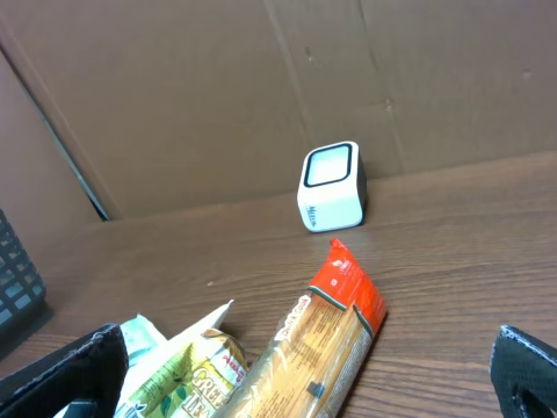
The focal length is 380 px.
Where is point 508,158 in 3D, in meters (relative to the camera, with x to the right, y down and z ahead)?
(0.343, -0.075, 0.532)

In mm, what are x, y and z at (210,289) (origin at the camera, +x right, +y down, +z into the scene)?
(-92, 110, 524)

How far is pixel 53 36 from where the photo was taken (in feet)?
2.77

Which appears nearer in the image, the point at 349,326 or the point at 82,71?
the point at 349,326

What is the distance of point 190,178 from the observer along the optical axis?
2.841 ft

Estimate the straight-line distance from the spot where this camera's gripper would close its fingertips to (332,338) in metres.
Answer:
0.22

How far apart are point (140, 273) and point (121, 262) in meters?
0.10

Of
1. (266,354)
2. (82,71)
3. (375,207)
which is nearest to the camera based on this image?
(266,354)

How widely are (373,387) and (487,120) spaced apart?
42.5 centimetres

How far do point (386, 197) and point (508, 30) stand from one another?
273 millimetres

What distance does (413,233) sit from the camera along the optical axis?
45.7 centimetres

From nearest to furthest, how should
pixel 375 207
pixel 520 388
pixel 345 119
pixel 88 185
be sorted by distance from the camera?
1. pixel 520 388
2. pixel 375 207
3. pixel 345 119
4. pixel 88 185

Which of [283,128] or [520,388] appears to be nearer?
[520,388]

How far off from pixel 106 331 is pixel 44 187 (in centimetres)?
112.2

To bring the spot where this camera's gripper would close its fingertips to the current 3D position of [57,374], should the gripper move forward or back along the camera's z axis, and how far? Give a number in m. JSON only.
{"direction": "back", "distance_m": 0.021}

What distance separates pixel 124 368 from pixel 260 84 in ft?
2.05

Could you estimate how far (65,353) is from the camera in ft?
0.26

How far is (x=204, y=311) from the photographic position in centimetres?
48.1

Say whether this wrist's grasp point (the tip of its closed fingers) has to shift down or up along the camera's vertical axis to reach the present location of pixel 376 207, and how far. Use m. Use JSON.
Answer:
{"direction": "up", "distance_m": 0.037}

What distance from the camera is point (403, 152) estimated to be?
1.992ft

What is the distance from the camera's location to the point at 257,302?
45.6cm

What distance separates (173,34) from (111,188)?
1.602 feet

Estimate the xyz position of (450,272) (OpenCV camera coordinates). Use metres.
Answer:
(0.176, 0.064, 0.371)

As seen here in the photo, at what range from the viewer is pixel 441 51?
509 millimetres

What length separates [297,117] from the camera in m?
0.67

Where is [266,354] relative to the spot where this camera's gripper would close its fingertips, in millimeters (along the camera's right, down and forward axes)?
(-16, 78, 197)
